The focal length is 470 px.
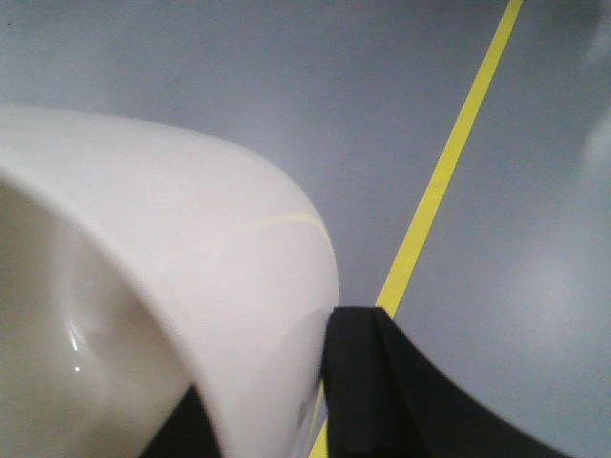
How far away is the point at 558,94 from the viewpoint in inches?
63.60

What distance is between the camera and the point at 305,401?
125 millimetres

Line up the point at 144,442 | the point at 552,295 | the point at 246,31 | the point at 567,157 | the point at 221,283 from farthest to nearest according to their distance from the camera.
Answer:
the point at 246,31 > the point at 567,157 > the point at 552,295 > the point at 144,442 > the point at 221,283

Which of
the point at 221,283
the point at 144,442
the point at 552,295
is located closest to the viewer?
the point at 221,283

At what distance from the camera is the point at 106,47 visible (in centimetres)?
196.8

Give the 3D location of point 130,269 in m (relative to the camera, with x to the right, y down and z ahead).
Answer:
(-0.028, 0.009, 0.076)

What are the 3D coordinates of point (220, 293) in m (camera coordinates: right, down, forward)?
(-0.015, 0.014, 0.086)

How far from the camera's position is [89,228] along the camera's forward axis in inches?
2.81

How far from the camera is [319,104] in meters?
1.712

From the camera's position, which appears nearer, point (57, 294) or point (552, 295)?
point (57, 294)

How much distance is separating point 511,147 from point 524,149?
0.060 metres

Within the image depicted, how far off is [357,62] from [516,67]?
593mm

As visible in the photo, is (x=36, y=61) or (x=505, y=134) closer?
(x=505, y=134)

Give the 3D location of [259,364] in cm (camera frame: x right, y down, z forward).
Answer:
(-0.9, 2.8, 8.9)

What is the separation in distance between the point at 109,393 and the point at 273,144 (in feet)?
4.853

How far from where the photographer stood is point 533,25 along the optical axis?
1890 mm

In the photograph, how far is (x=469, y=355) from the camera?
1078mm

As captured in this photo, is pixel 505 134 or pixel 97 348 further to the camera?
pixel 505 134

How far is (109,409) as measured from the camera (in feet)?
0.550

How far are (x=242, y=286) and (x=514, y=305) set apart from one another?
1.201 metres

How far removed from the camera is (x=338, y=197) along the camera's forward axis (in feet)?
4.768

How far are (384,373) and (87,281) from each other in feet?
0.453

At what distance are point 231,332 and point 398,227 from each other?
1.280 m
